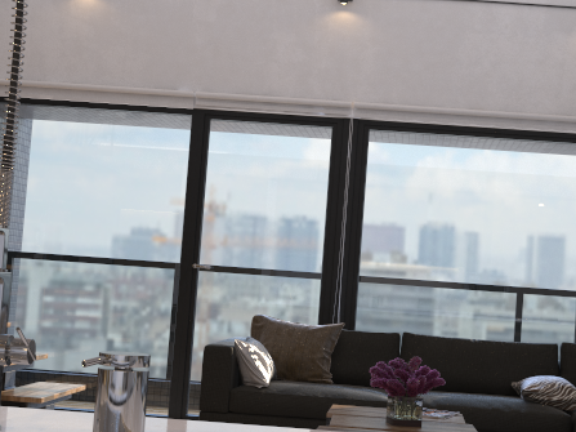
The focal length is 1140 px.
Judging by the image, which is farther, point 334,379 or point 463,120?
point 463,120

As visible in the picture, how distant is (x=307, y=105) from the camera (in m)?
7.52

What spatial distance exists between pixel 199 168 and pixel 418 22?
174cm

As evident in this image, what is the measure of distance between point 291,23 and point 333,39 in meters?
0.29

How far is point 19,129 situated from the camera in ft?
25.6

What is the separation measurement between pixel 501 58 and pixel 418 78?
56 centimetres

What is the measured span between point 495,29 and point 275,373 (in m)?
2.71

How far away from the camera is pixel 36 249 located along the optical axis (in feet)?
25.4

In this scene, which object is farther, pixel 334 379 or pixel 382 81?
pixel 382 81

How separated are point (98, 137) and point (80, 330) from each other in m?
1.29

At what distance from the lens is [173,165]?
302 inches

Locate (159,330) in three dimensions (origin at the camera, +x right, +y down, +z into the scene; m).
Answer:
(-0.84, 0.76, 7.62)

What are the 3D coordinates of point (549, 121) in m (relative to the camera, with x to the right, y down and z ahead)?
(1.70, -0.61, 7.34)

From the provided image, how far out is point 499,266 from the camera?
7415 millimetres

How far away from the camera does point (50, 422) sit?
1.90m

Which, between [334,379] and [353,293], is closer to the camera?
[334,379]

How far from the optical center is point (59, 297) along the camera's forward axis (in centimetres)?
770

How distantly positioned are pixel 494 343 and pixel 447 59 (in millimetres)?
1904

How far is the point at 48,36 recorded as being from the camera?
305 inches

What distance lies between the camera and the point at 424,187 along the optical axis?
7.50 m

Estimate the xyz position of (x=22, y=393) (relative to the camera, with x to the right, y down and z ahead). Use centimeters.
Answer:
(-155, 104, 685)
